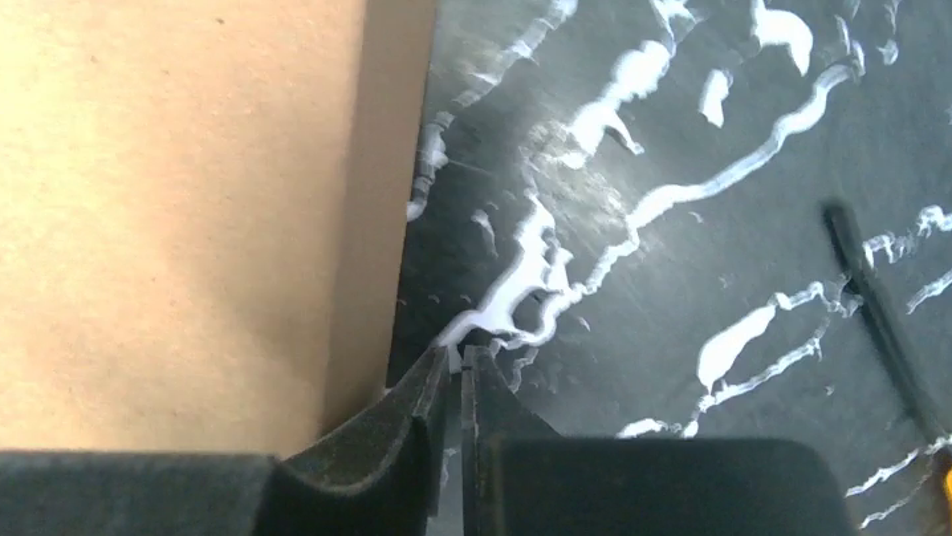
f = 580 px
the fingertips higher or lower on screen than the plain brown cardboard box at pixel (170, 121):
lower
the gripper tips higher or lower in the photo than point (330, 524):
higher
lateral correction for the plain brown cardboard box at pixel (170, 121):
left
